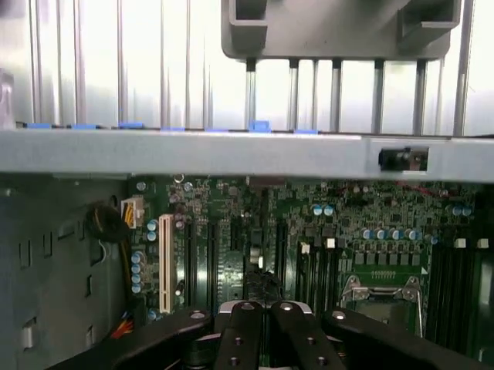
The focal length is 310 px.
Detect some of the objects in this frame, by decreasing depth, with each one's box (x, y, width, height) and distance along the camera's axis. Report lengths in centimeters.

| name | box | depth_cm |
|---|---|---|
| green motherboard | [129, 175, 350, 159] | 27.4 |
| gray plastic bracket | [228, 0, 40, 52] | 23.6 |
| black cable coil | [86, 204, 44, 39] | 21.5 |

